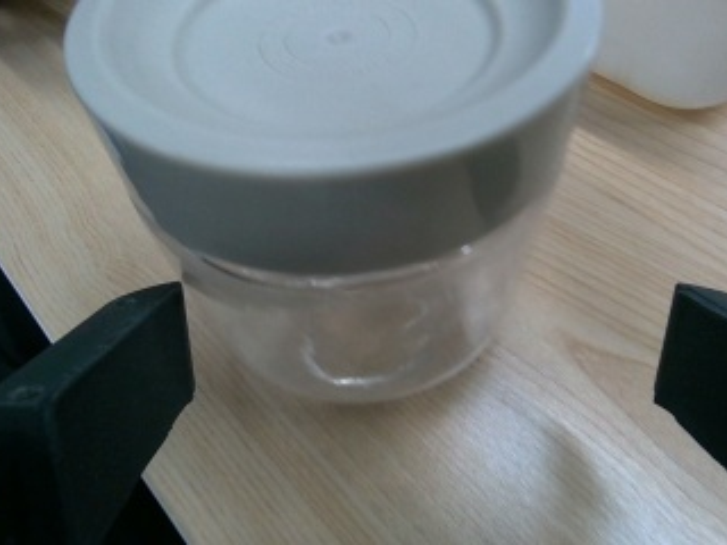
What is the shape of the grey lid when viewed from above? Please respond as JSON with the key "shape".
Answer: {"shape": "circular"}
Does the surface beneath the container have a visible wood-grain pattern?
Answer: Yes, it does.
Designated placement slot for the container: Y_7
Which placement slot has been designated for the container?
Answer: The designated placement slot for the container is Y_7.
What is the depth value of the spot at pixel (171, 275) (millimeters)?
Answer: 156 mm.
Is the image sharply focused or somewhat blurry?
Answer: Somewhat blurry.
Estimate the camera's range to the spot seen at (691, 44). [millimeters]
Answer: 152 mm.
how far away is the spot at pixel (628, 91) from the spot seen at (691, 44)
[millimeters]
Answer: 37 mm.
